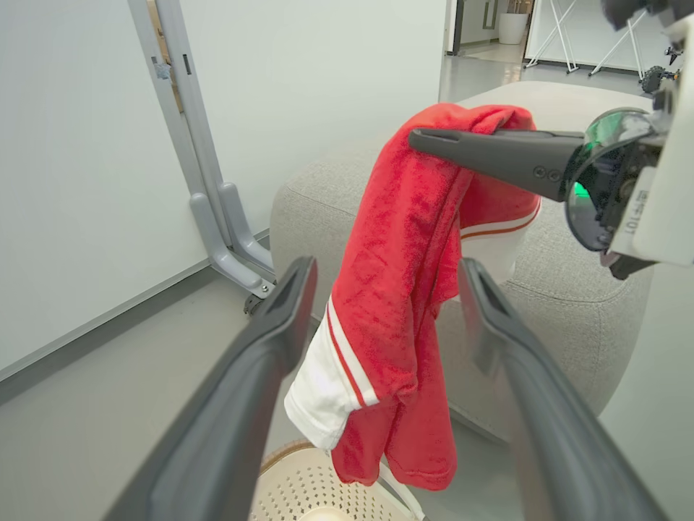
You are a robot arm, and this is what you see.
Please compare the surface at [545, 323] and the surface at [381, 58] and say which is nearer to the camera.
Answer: surface at [545, 323]
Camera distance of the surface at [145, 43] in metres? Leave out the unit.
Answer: 0.607
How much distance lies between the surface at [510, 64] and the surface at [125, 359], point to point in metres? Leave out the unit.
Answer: 4.406
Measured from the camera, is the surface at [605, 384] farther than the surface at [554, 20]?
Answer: no
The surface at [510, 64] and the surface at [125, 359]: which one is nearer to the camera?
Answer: surface at [125, 359]
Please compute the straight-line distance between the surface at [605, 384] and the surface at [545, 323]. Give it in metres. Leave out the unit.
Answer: 0.103
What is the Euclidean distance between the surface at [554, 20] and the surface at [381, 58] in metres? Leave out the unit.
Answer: 3.331
